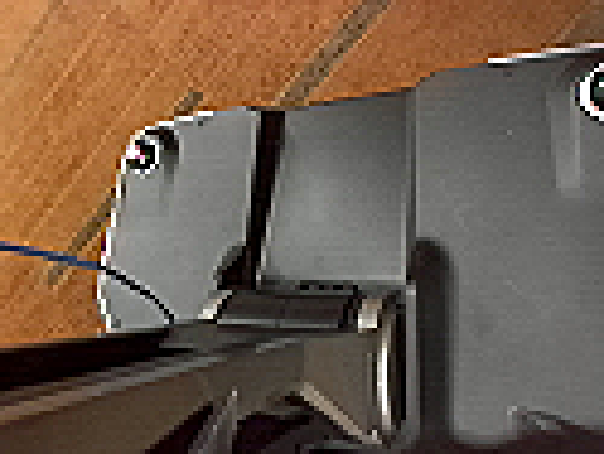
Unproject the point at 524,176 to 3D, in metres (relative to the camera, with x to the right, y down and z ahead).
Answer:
(0.201, -0.046, 0.393)

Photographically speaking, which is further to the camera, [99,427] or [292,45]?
[292,45]

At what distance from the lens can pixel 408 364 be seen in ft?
1.27

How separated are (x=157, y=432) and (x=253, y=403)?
0.192 ft

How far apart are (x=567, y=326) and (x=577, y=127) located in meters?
0.17

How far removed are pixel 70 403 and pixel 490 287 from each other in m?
0.34

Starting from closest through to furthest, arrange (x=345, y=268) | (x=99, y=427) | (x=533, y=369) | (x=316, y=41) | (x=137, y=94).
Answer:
1. (x=99, y=427)
2. (x=533, y=369)
3. (x=345, y=268)
4. (x=316, y=41)
5. (x=137, y=94)

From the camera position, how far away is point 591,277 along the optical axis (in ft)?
1.18

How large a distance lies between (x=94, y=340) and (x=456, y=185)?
13.04 inches

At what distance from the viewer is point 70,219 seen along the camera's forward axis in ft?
3.58

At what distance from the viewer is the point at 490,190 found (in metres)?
0.40

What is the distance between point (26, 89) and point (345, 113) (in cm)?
99.1

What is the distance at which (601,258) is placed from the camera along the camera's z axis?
1.182ft

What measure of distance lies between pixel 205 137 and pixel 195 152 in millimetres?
22

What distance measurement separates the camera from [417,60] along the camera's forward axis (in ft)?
2.43

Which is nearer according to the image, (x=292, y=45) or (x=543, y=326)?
(x=543, y=326)

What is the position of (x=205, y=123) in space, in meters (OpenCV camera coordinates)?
(-0.125, -0.135, 0.567)

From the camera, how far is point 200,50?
925 mm

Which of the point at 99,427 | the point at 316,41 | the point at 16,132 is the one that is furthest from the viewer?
the point at 16,132

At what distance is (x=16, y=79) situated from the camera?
1130 millimetres

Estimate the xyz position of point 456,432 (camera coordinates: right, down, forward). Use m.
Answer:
(0.131, 0.174, 0.367)

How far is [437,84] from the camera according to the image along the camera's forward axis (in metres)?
0.44

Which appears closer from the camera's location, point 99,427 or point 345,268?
point 99,427
